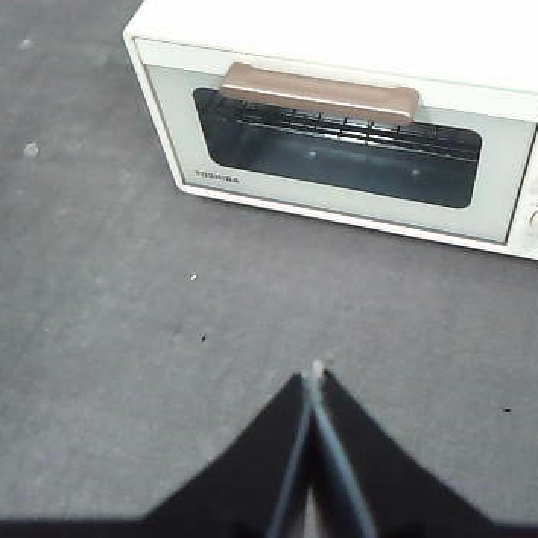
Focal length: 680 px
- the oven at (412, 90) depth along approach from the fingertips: 34.6 cm
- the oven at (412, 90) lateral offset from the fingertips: 6.4 cm right
